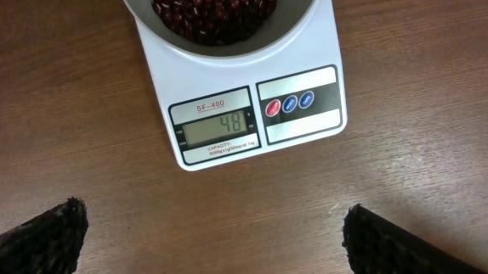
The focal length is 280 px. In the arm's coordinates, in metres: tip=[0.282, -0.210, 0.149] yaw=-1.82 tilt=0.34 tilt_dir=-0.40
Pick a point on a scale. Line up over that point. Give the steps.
Scale: at (252, 103)
Where the gripper would land: (210, 141)
Error right in the image ≈ 0.034 m
Error up in the image ≈ 0.032 m
Image right, in the arm's axes = (cos(yaw), sin(yaw)) = (cos(-1.82), sin(-1.82)) = (-0.247, -0.969)
Image up, in the arm's axes = (-sin(yaw), cos(yaw)) = (0.969, -0.247)
Move = error right · image right + error up · image up = 0.034 · (-0.247, -0.969) + 0.032 · (0.969, -0.247) = (0.023, -0.041) m
Target = tip + move = (0.282, -0.210) + (0.023, -0.041) = (0.305, -0.251) m
Distance to move = √(0.023² + (-0.041)²) = 0.047 m
Lined up before the move (within 0.02 m)? 0.047 ≥ 0.02, so no
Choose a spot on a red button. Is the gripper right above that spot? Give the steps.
Red button: at (274, 107)
Where the gripper would land: (210, 141)
Error right in the image ≈ 0.052 m
Error up in the image ≈ 0.030 m
Image right, in the arm's axes = (cos(yaw), sin(yaw)) = (cos(-1.82), sin(-1.82)) = (-0.247, -0.969)
Image up, in the arm's axes = (-sin(yaw), cos(yaw)) = (0.969, -0.247)
Move = error right · image right + error up · image up = 0.052 · (-0.247, -0.969) + 0.030 · (0.969, -0.247) = (0.016, -0.058) m
Target = tip + move = (0.282, -0.210) + (0.016, -0.058) = (0.298, -0.268) m
Distance to move = √(0.016² + (-0.058)²) = 0.060 m
Lined up (within 0.02 m)? 0.060 ≥ 0.02, so no
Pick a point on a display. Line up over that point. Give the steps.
Display: at (224, 125)
Where the gripper would land: (210, 141)
Error right in the image ≈ 0.012 m
Error up in the image ≈ 0.013 m
Image right, in the arm's axes = (cos(yaw), sin(yaw)) = (cos(-1.82), sin(-1.82)) = (-0.247, -0.969)
Image up, in the arm's axes = (-sin(yaw), cos(yaw)) = (0.969, -0.247)
Move = error right · image right + error up · image up = 0.012 · (-0.247, -0.969) + 0.013 · (0.969, -0.247) = (0.010, -0.015) m
Target = tip + move = (0.282, -0.210) + (0.010, -0.015) = (0.292, -0.225) m
Distance to move = √(0.010² + (-0.015)²) = 0.018 m
Lined up before the move (within 0.02 m)? 0.018 < 0.02, so yes
